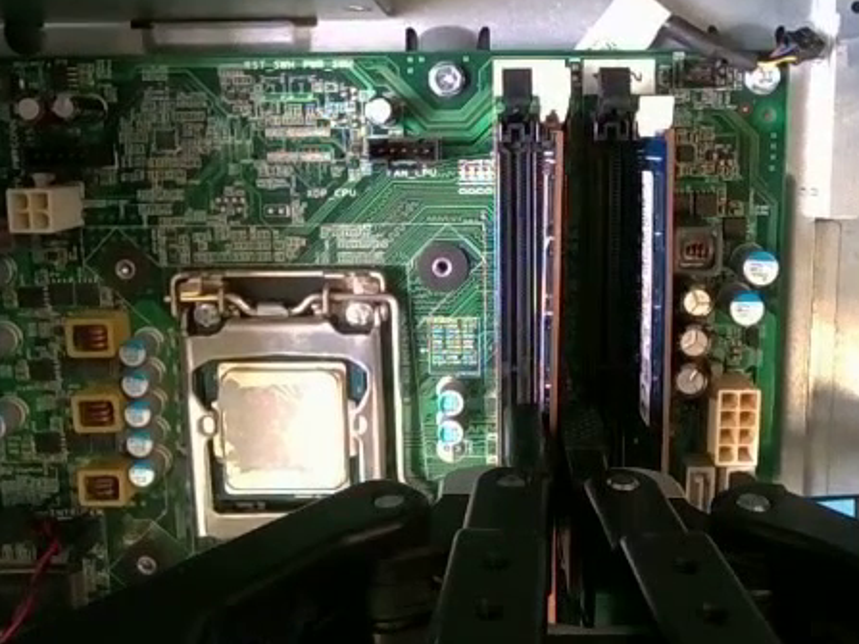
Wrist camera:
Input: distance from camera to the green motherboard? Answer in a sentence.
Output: I'd estimate 17 centimetres.
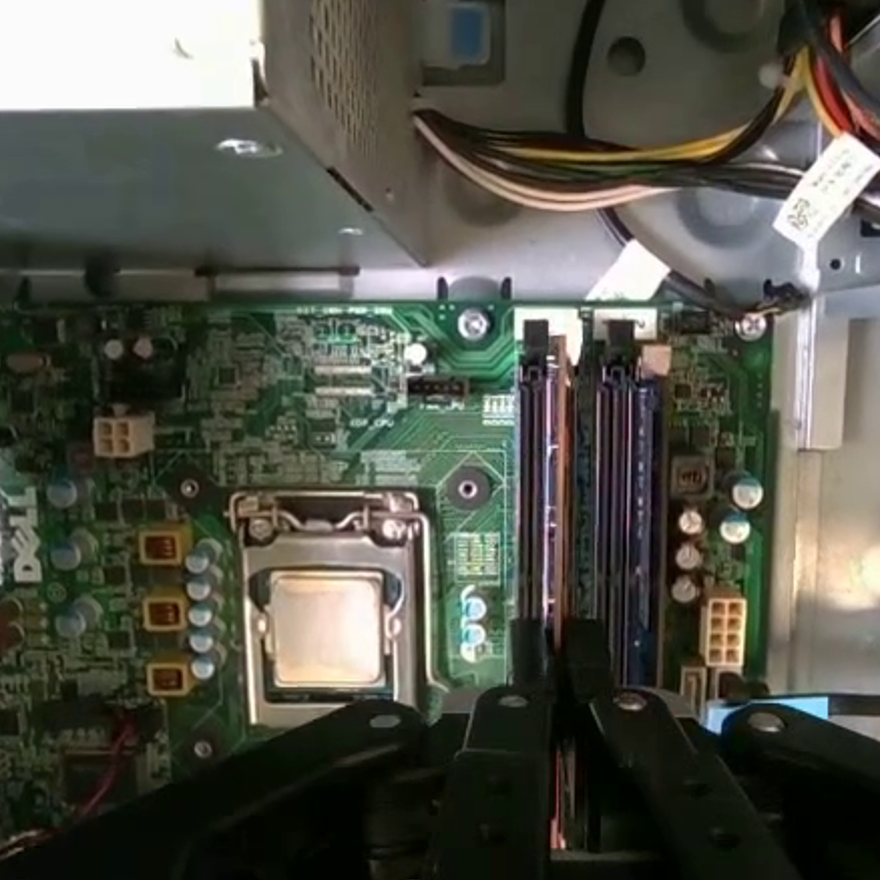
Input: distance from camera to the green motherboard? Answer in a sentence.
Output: I'd estimate 21 centimetres.
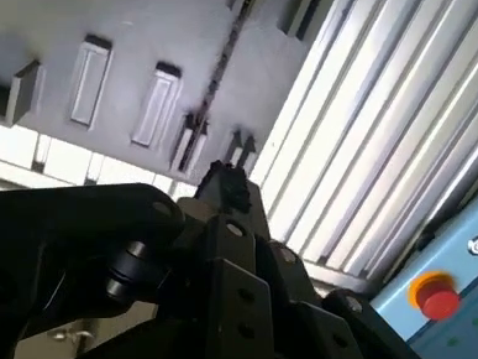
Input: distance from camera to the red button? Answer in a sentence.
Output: I'd estimate 36 centimetres.
